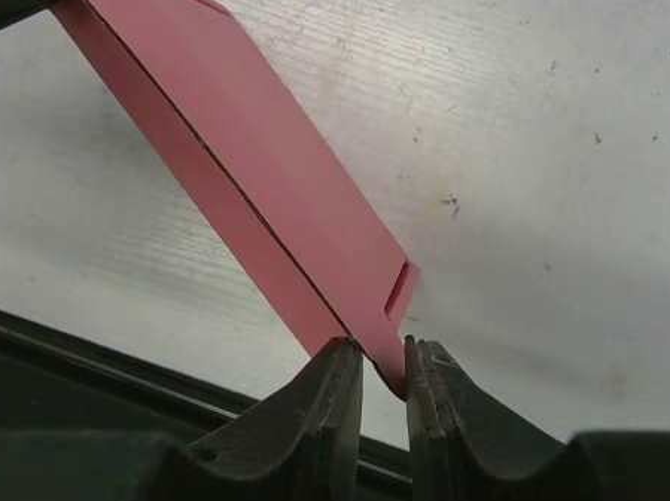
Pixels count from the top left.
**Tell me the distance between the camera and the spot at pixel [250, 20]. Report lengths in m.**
The estimated depth of the spot at pixel [250, 20] from the camera is 0.231 m.

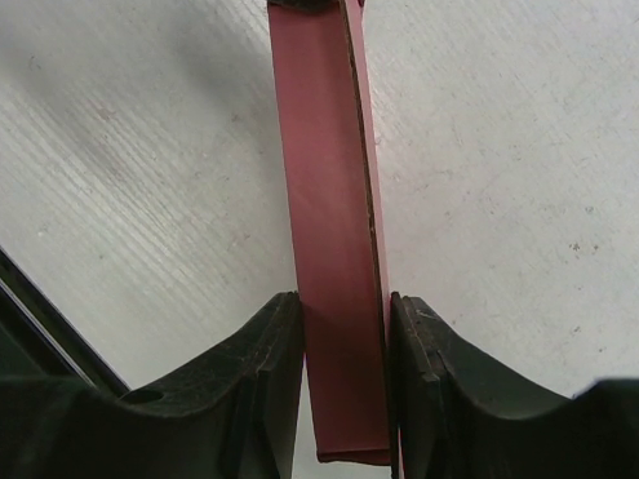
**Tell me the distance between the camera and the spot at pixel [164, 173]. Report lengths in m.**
The estimated depth of the spot at pixel [164, 173] from the camera is 0.211 m.

